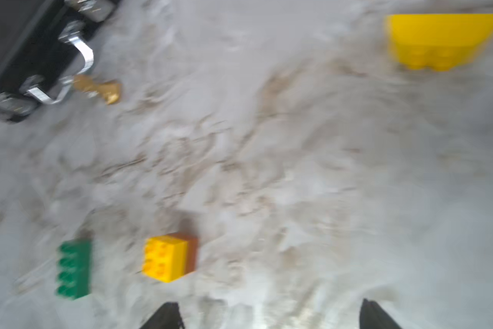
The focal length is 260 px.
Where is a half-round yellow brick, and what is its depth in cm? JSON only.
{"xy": [441, 41], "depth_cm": 16.4}
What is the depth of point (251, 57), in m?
0.257
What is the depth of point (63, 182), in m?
0.369
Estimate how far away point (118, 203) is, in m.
0.320
